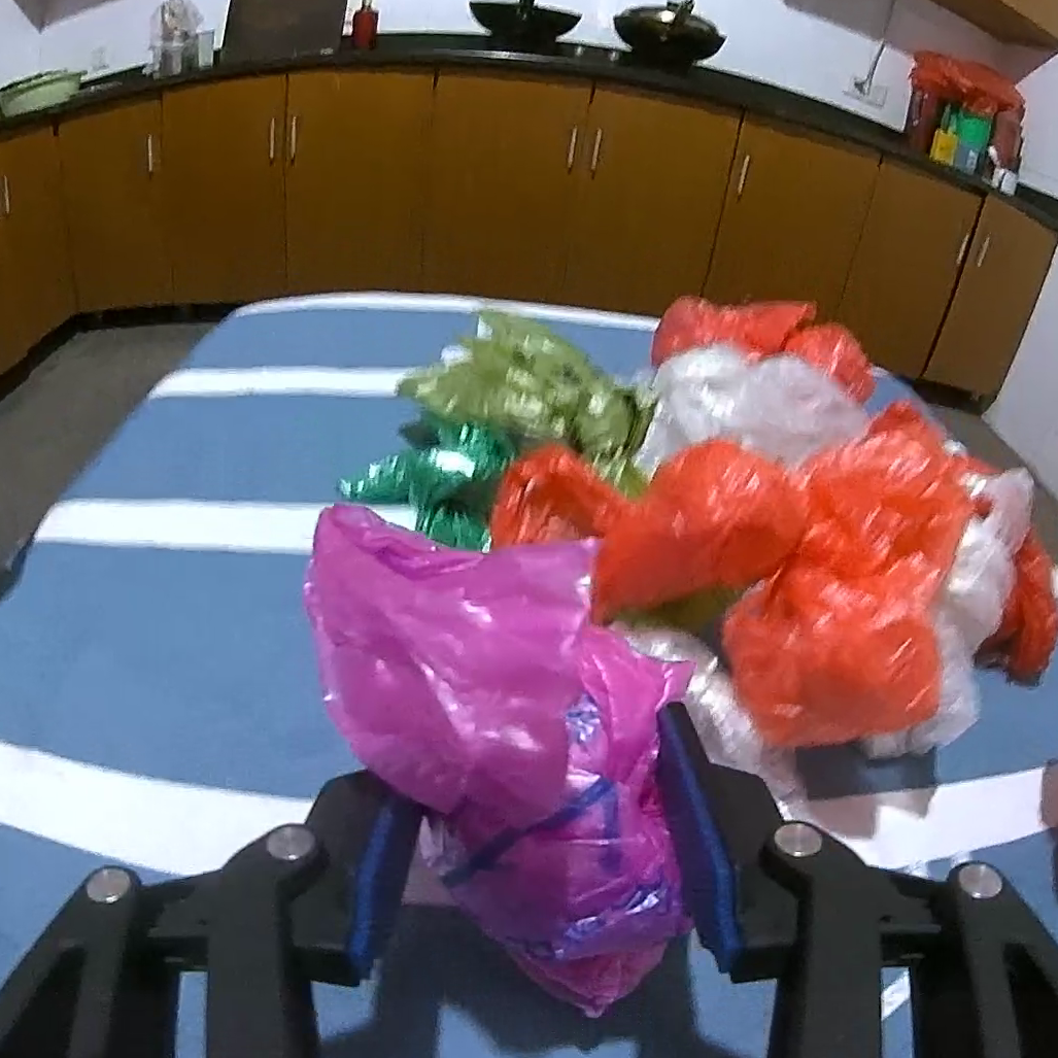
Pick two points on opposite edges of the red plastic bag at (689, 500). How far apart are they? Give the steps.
Actual size ≈ 4.3 cm
Edges: (679, 451), (708, 589)
Apparent size = √((708 - 679)² + (589 - 451)²) = 141 px
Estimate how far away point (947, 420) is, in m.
1.658
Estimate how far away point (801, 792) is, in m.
0.177
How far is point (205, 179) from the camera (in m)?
1.214
